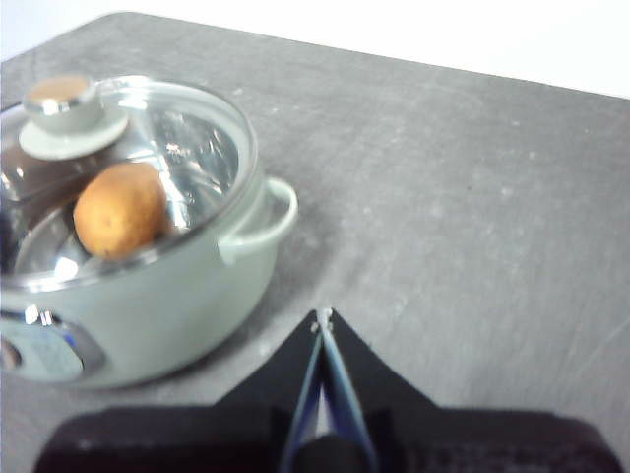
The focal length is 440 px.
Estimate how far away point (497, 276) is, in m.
0.41
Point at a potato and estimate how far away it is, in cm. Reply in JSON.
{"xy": [119, 209], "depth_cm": 34.0}
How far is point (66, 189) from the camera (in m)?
0.40
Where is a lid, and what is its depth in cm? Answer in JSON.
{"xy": [184, 130], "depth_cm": 40.0}
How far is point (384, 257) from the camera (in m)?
0.43
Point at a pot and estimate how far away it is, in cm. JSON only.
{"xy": [89, 320], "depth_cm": 26.5}
